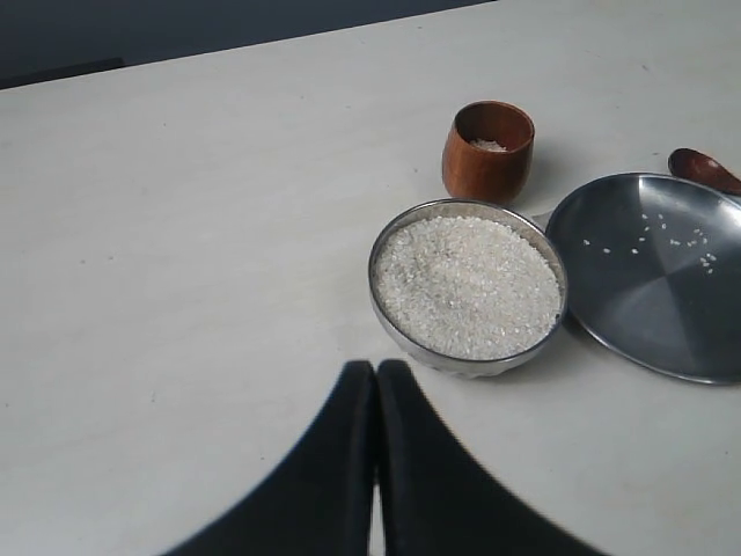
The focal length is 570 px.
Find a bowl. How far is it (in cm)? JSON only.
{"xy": [446, 207], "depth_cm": 44.2}
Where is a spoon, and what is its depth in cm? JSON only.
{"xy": [690, 165], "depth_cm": 53.7}
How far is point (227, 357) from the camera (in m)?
0.428
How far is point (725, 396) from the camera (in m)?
0.413
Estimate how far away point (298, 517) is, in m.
0.065
